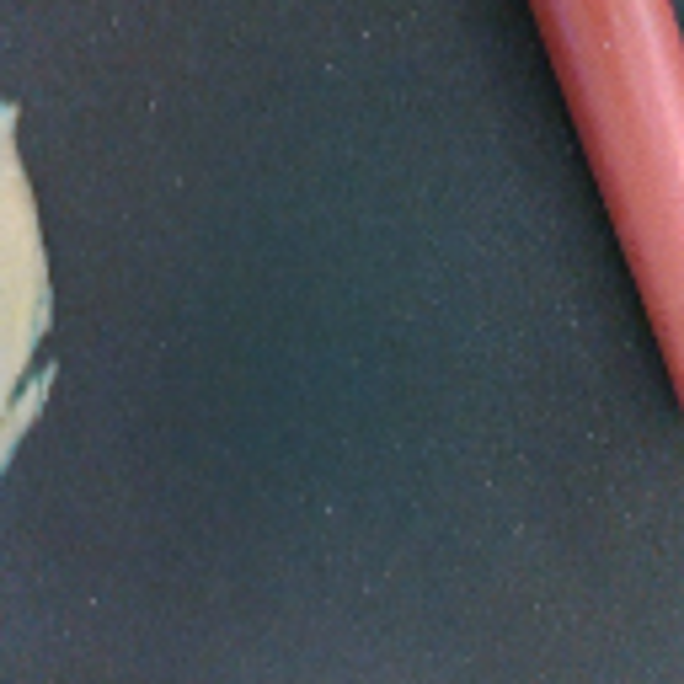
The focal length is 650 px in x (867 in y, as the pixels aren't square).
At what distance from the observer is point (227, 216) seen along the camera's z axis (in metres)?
0.128

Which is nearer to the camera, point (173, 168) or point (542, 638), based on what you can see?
point (173, 168)

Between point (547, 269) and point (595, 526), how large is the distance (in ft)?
0.177

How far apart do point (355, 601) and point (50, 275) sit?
0.092 m

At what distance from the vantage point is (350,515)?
155mm

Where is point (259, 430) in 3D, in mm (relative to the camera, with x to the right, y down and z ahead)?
(-18, 14, 146)

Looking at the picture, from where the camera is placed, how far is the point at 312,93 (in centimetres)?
12.0

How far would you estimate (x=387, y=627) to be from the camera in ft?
0.556

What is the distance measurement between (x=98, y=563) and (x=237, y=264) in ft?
0.228

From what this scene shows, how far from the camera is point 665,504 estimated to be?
0.157 metres

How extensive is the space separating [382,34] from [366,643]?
11.4 cm

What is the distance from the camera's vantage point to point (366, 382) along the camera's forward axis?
142mm

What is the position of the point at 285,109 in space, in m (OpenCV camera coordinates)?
(-0.010, -0.033, 0.121)

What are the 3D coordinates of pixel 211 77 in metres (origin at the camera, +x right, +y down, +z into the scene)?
(-0.024, -0.037, 0.119)

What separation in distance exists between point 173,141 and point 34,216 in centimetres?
3.0

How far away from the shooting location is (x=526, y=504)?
155 mm

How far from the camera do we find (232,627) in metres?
0.167

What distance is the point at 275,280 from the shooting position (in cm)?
13.3

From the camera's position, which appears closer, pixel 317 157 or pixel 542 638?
pixel 317 157
